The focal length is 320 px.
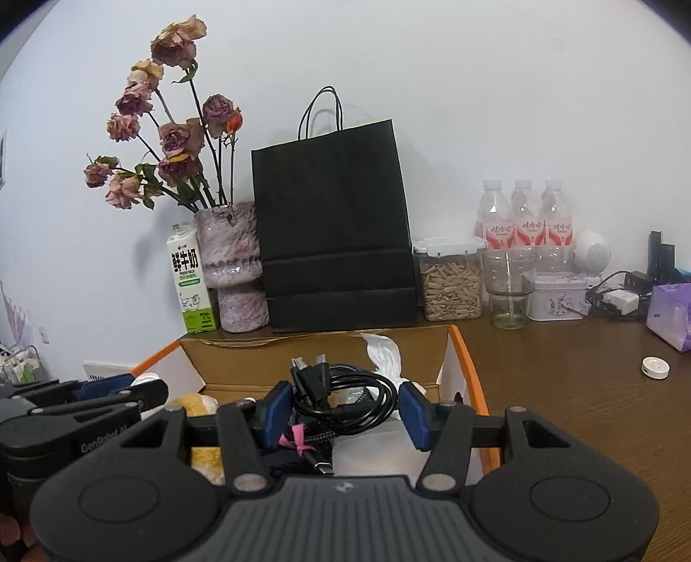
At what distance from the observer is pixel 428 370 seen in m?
0.319

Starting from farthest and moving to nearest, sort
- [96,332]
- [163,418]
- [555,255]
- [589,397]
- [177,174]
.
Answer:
[96,332], [555,255], [177,174], [589,397], [163,418]

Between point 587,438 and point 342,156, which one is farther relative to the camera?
point 342,156

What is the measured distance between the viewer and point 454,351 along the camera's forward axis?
269mm

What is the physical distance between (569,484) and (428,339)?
0.265 metres

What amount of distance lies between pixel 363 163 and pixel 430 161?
15.7cm

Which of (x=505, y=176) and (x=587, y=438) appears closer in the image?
(x=587, y=438)

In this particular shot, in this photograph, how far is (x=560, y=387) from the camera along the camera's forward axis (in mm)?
276

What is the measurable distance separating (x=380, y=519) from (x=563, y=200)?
2.032 ft

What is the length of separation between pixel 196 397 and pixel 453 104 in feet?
1.979

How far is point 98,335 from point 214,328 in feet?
2.120

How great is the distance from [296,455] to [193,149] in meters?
0.468

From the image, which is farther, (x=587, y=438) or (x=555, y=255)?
(x=555, y=255)

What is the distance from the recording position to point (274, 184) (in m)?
0.496

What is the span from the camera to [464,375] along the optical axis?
223 millimetres

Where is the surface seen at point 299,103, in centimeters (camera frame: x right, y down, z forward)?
(-9.2, -40.9, 53.3)

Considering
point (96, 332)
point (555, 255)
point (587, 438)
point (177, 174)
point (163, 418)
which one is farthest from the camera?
point (96, 332)

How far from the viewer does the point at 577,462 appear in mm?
52

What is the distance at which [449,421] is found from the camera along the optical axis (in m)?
0.083

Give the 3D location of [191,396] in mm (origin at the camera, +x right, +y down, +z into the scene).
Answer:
(-136, 74, 252)

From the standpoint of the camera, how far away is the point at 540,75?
0.408 meters

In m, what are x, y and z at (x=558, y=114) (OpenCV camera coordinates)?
(0.408, -0.379, 0.429)

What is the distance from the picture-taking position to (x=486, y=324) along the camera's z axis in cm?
46.5
